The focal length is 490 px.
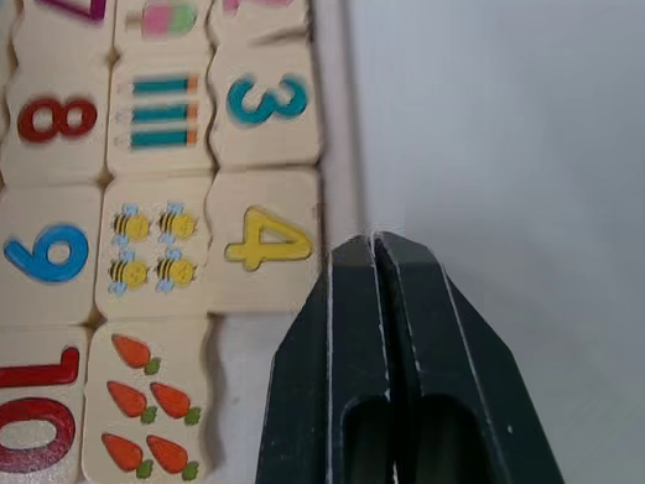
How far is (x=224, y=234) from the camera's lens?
0.390ft

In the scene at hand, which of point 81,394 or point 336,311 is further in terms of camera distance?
point 81,394

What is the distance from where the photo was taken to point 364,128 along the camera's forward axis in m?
0.127

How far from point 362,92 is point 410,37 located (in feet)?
0.073

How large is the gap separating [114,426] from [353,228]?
0.232 ft

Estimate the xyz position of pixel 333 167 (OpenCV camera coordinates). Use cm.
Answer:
(0.3, -1.9, 12.4)

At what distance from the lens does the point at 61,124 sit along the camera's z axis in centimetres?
12.6

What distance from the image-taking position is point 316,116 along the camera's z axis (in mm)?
125

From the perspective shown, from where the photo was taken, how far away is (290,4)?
134 millimetres

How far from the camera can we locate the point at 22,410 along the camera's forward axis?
0.361 feet

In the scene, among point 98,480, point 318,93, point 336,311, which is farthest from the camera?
point 318,93

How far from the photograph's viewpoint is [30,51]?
0.132 meters

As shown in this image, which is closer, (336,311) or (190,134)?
(336,311)

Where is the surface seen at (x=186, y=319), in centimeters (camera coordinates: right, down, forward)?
(-3.2, 1.8, 11.4)

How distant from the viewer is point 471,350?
0.066 meters

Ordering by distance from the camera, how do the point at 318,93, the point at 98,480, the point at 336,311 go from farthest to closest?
the point at 318,93 > the point at 98,480 > the point at 336,311

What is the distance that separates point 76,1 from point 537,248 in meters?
0.144

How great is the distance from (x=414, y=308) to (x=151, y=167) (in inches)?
3.24

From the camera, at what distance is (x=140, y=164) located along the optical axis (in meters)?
0.123

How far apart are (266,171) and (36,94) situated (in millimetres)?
68

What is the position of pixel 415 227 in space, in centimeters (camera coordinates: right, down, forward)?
(2.3, -0.4, 12.1)

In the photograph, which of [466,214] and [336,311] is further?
[466,214]

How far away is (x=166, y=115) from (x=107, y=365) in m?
0.064
